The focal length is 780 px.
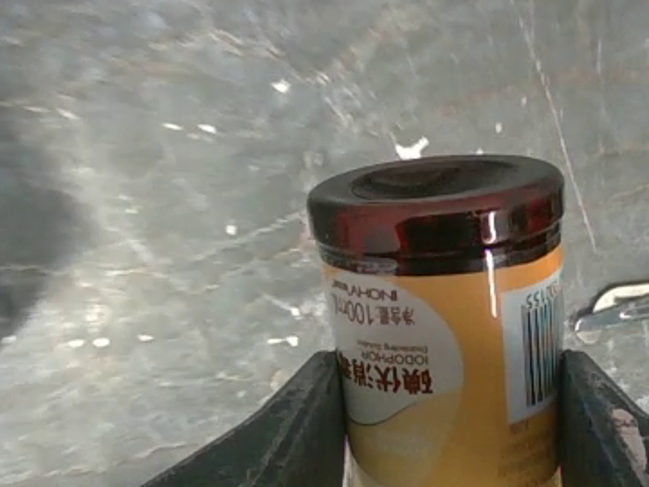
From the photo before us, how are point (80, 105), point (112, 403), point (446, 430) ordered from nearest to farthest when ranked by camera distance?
point (446, 430)
point (80, 105)
point (112, 403)

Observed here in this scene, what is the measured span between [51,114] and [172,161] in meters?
0.036

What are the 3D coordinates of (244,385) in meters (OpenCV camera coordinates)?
(-0.026, 0.048, 0.273)

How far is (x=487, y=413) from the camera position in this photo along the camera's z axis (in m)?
0.126

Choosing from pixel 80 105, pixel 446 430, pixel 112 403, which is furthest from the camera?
pixel 112 403

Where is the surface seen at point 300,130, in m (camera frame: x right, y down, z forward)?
(-0.007, -0.036, 0.257)

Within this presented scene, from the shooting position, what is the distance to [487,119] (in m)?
0.260

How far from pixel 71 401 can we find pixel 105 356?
1.9cm

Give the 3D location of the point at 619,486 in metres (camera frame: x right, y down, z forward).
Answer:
(0.032, 0.027, 0.081)

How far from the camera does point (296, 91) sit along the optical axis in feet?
0.833

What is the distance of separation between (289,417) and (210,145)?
0.159 m

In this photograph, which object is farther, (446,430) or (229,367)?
(229,367)

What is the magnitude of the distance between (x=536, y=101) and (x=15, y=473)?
0.698 feet

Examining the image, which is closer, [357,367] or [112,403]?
[357,367]

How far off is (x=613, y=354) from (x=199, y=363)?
0.151 m

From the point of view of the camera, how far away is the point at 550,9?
0.254 m

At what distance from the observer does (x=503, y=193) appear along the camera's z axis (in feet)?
0.403

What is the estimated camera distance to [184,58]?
0.820ft

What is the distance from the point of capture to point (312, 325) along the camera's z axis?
27.1cm

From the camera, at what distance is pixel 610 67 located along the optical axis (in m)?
0.259

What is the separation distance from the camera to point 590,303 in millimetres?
277

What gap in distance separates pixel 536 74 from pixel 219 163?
4.27 inches

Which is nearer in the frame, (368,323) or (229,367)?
(368,323)
